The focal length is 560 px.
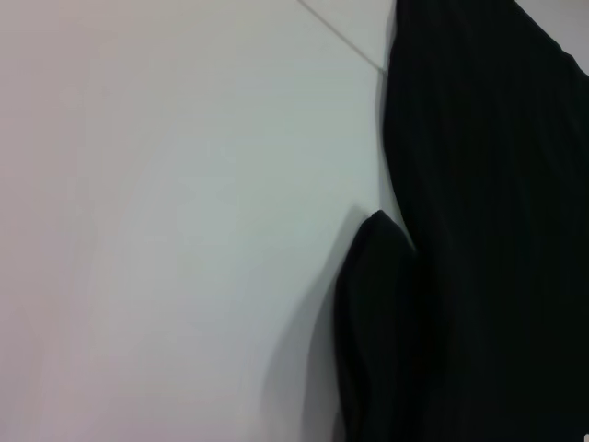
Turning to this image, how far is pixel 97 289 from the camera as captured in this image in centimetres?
17.5

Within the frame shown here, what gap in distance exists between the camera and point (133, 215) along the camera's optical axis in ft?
0.640

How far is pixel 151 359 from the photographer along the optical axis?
0.579 feet

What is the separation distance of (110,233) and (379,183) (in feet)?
0.516

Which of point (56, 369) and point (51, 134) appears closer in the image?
point (56, 369)

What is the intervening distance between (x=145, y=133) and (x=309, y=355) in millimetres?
106

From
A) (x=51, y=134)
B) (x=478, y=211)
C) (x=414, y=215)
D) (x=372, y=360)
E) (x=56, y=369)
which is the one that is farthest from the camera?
(x=478, y=211)

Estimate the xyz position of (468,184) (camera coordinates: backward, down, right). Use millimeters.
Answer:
(-350, -25, 112)

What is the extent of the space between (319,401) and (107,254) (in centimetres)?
9.5

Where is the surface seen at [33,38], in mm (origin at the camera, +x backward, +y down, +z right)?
(-201, -66, -90)

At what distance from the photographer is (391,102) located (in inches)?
13.22

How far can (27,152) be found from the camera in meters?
0.180

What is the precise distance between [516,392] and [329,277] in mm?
119

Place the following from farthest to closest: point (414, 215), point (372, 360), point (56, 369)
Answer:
1. point (414, 215)
2. point (372, 360)
3. point (56, 369)

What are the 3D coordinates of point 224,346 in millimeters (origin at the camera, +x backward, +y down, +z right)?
(-195, 42, -22)

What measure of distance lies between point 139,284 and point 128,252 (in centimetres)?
1.1

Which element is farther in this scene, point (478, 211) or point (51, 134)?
point (478, 211)

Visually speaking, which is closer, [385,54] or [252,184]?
[252,184]

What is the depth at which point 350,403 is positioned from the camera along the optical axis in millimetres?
215

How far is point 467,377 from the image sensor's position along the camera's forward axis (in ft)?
0.815

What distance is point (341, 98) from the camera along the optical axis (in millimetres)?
312

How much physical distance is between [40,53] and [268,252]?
110 millimetres

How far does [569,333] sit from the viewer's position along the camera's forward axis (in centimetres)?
34.9
